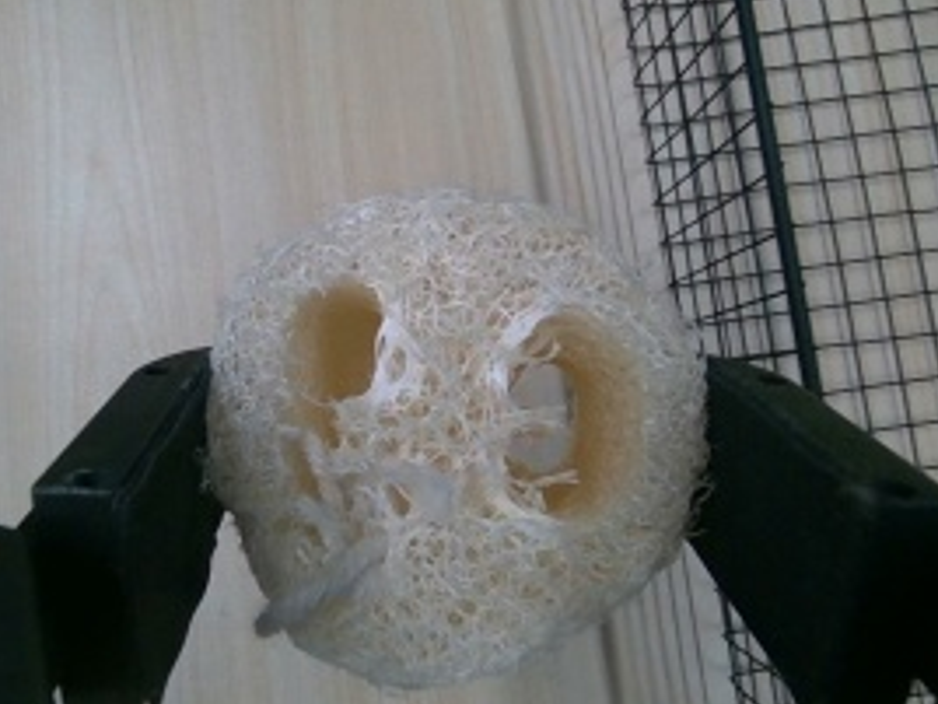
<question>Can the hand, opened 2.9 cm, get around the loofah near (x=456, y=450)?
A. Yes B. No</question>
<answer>B</answer>
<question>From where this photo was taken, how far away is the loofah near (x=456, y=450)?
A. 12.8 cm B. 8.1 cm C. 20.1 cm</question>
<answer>B</answer>
